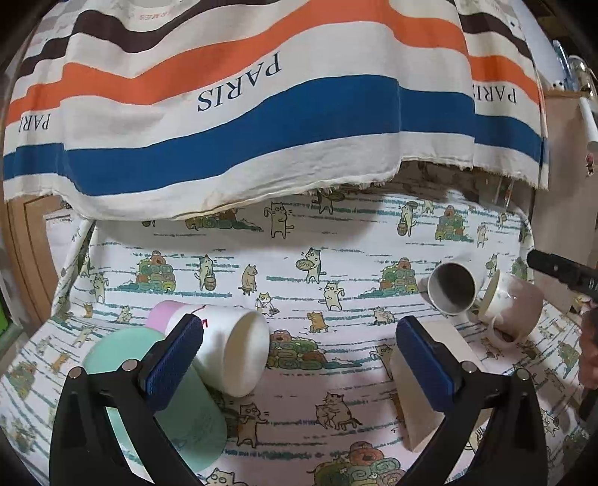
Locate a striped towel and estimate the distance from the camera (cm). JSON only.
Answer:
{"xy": [262, 112], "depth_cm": 20.1}

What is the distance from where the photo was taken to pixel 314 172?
208mm

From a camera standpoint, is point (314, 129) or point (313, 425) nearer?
point (313, 425)

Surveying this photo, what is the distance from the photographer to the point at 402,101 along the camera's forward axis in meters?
0.239

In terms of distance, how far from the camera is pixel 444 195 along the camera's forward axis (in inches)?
15.44

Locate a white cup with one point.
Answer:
(232, 351)

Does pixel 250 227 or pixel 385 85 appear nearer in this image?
pixel 385 85

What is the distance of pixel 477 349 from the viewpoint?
0.683 ft

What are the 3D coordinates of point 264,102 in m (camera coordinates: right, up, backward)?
(-0.034, 0.150, -0.200)

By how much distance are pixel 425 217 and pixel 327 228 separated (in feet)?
0.550

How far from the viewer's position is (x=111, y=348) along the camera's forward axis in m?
0.098

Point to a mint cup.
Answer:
[192, 422]

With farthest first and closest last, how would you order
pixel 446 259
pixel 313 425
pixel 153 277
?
pixel 446 259 → pixel 153 277 → pixel 313 425

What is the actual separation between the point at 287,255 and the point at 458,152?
0.290 meters

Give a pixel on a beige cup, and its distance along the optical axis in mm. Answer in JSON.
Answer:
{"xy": [410, 399], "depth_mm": 148}

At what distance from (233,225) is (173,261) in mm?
112

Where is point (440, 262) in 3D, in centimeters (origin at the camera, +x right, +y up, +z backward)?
(25.7, -2.3, -35.9)

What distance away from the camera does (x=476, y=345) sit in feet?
0.707

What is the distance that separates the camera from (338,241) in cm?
33.2

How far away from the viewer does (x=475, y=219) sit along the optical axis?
340 millimetres

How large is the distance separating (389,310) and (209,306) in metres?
0.245
